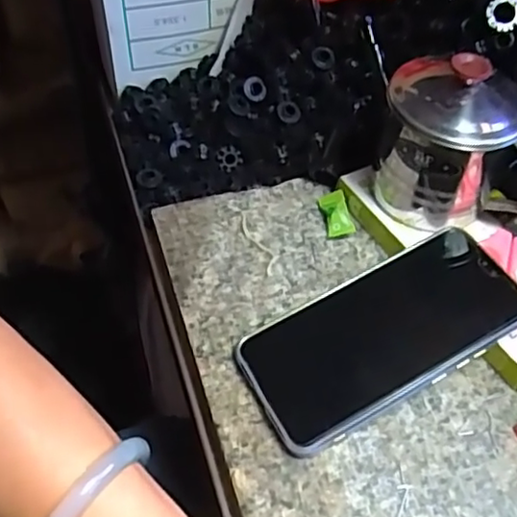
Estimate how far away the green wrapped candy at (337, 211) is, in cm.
42.8
